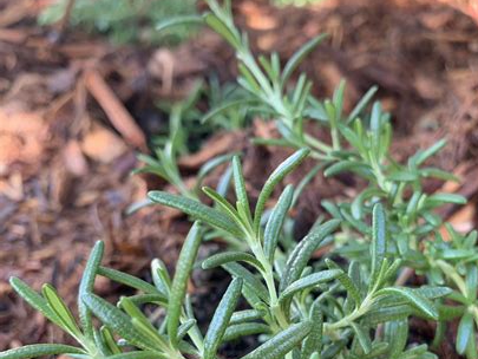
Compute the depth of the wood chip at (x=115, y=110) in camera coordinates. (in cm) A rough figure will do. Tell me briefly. Looks like 47 cm.
